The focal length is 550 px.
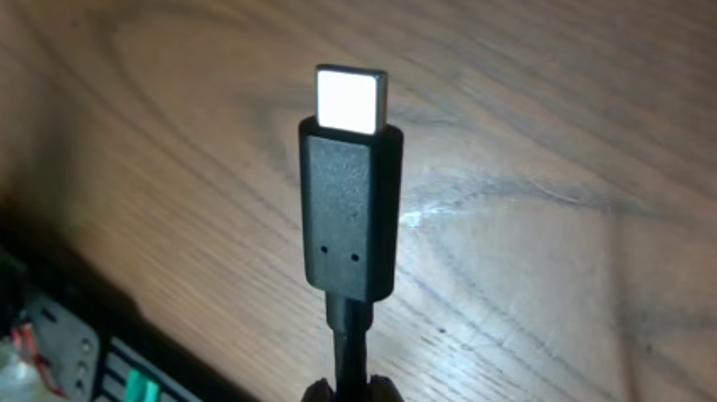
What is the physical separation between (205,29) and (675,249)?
0.740ft

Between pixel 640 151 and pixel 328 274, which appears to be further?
pixel 640 151

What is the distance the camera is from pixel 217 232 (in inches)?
11.73

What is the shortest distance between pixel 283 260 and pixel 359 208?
8.36 inches

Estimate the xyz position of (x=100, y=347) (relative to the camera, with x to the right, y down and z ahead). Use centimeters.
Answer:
(-16.1, 9.2, 33.2)

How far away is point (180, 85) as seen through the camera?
0.283 metres

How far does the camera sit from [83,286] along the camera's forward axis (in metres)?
0.358

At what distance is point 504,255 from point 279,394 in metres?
0.157

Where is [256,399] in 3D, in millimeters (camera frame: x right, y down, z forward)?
(-61, 118, 318)

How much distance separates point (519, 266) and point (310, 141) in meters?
0.174

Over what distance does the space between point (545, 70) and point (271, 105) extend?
0.406 feet

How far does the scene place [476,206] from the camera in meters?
0.234

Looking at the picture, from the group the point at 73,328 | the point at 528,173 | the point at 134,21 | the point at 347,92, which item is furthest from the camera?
the point at 73,328

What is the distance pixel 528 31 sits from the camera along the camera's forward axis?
0.210m

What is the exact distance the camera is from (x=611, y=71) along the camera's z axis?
0.661 ft

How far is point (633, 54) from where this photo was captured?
0.647 ft

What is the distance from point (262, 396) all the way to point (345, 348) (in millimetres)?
253

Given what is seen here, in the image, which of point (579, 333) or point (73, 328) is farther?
point (73, 328)

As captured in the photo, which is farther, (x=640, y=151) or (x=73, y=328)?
(x=73, y=328)

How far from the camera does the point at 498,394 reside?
24.9 cm

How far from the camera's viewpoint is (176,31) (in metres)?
0.276

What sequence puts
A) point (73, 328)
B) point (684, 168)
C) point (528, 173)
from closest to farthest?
point (684, 168) → point (528, 173) → point (73, 328)

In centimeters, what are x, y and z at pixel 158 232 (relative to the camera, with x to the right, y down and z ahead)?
(-11.8, 1.8, 31.6)
